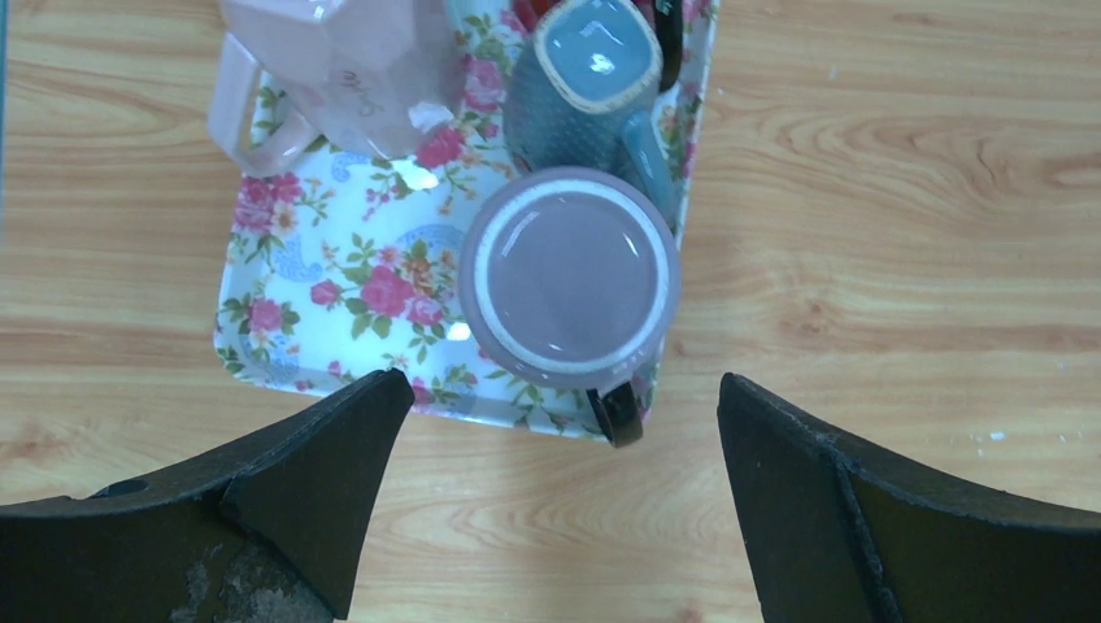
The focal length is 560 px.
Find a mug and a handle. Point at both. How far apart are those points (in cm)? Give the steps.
Mug: at (568, 258), depth ≈ 20.3 cm
Handle: at (269, 158), depth ≈ 25.9 cm
Offset in the image plane ≈ 14.7 cm
Depth offset = 25.9 − 20.3 = 5.6 cm
Straight-line distance = √(offset in the image plane² + depth offset²) = √(14.7² + 5.6²) = 15.7 cm
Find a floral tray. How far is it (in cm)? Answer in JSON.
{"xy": [338, 304], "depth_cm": 28.0}
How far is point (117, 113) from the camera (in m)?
0.277
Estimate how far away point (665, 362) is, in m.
0.294
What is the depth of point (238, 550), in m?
0.077
